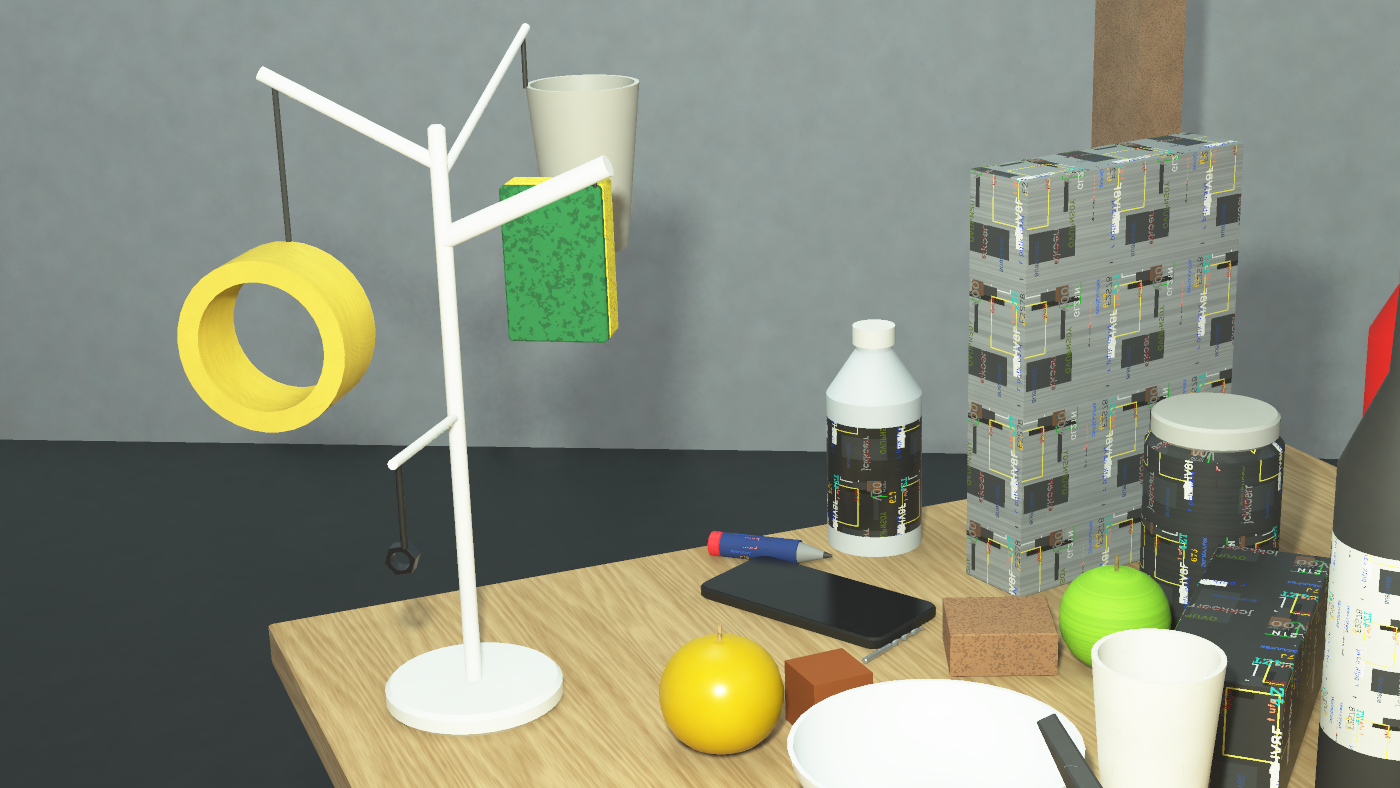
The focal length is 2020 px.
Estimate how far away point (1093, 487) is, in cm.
136.8
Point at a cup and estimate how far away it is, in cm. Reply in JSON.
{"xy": [588, 132], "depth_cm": 128.1}
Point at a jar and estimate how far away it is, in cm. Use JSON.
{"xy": [1207, 486], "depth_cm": 124.3}
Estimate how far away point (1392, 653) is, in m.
1.027
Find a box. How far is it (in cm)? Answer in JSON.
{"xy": [1089, 341], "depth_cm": 133.2}
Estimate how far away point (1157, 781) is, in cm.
99.0
